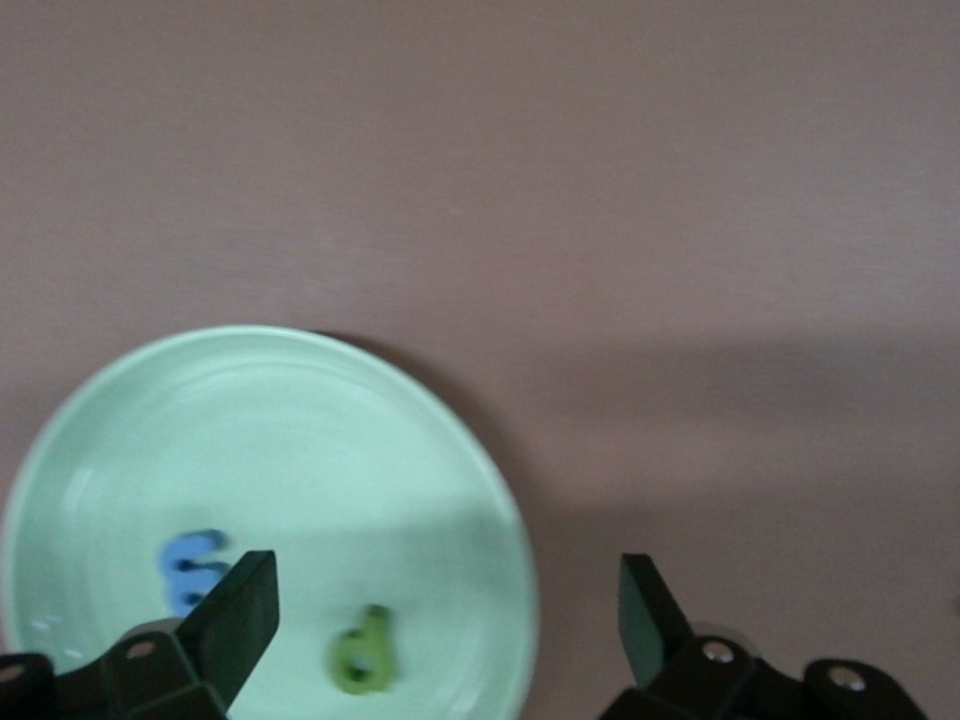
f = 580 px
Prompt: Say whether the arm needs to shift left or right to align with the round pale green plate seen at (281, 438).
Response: left

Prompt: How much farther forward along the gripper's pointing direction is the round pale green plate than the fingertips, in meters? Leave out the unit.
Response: 0.07

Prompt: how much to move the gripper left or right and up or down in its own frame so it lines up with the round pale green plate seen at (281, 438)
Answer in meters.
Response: left 0.07, up 0.03

